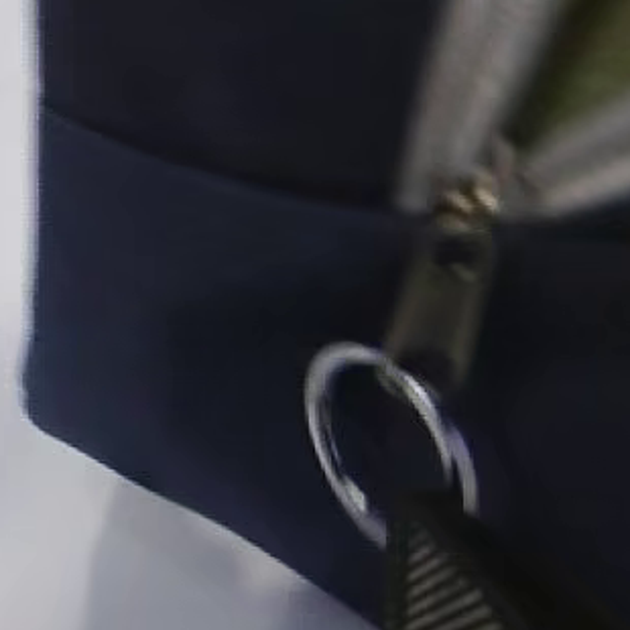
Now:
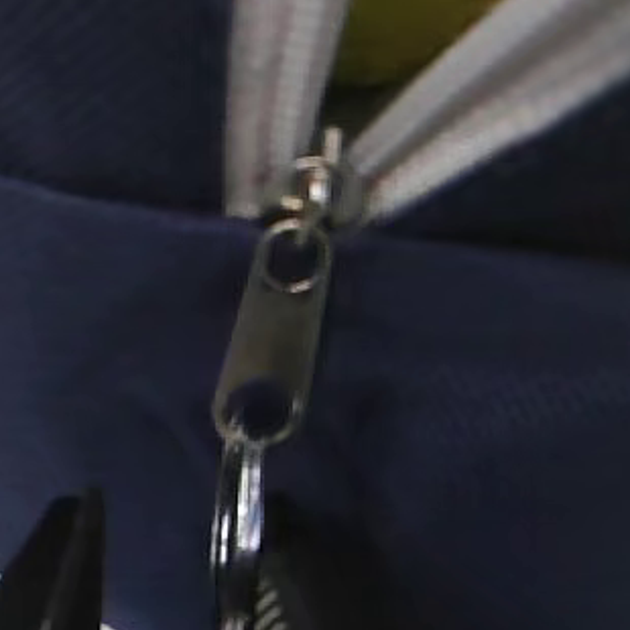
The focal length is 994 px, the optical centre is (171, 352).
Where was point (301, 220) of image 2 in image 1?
[468, 218]
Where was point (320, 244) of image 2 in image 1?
[485, 239]
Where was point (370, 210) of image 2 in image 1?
[534, 212]
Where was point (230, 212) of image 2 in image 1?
[399, 205]
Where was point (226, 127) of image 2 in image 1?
[407, 139]
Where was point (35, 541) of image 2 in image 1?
on the gripper
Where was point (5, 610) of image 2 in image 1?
on the gripper
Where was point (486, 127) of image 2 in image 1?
out of view
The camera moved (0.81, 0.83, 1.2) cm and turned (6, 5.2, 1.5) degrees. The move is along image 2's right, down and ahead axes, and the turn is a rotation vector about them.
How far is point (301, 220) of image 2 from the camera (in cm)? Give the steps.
Same point in image 1: (468, 218)
Lens distortion: small
Corrected for the turn = (468, 218) rotated by (-6, -5.2, -1.5) degrees = (368, 318)
Parallax in y = 318 - 220 = 98 px
Pixels from centre = 318 - 352 = -34 px
Depth = (focal length * move down - pixels from centre * move ahead) / parallax = (994 * 0.83 - (-34) * 1.2) / 98 = (825.02 - (-40.8)) / 98 = 865.82 / 98 = 8.8 cm
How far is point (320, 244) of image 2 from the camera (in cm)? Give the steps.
Same point in image 1: (485, 239)
Lens distortion: small
Corrected for the turn = (485, 239) rotated by (-6, -5.2, -1.5) degrees = (385, 338)
Parallax in y = 338 - 244 = 94 px
Pixels from centre = 338 - 352 = -14 px
Depth = (focal length * move down - pixels from centre * move ahead) / parallax = (994 * 0.83 - (-14) * 1.2) / 94 = (825.02 - (-16.8)) / 94 = 841.82 / 94 = 9.0 cm
